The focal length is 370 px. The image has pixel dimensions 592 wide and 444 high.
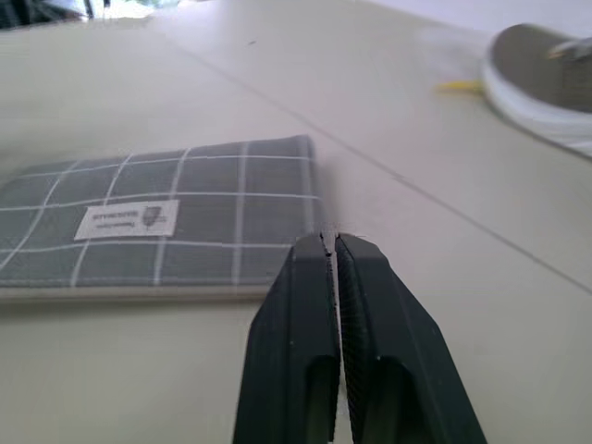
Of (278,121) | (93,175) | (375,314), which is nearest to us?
(375,314)

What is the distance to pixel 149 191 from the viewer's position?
21.8 cm

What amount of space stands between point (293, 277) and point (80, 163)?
238 mm

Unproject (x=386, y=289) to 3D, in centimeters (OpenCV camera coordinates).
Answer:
(1.8, 1.3, 7.0)

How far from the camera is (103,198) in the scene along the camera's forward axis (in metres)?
0.22

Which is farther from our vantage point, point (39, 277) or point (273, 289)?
point (39, 277)

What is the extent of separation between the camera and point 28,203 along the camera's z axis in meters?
0.22

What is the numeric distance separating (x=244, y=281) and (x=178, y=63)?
0.35m

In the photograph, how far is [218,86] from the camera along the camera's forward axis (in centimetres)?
38.2

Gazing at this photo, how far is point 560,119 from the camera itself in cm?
29.5

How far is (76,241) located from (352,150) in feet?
0.67

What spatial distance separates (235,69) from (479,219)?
308 millimetres

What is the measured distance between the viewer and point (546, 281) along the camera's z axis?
0.20 m

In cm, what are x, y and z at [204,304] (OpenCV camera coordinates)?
(-4.4, 4.3, 18.6)

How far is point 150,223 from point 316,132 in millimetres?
171

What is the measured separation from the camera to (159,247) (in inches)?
7.44

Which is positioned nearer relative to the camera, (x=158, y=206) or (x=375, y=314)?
(x=375, y=314)

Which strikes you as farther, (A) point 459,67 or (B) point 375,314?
(A) point 459,67

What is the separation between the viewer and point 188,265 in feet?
0.60

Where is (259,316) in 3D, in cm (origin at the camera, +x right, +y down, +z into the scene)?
(-0.6, 1.8, 6.7)

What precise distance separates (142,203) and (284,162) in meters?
0.09

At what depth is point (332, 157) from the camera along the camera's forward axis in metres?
0.29

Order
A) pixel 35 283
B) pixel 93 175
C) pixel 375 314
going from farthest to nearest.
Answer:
pixel 93 175 → pixel 35 283 → pixel 375 314
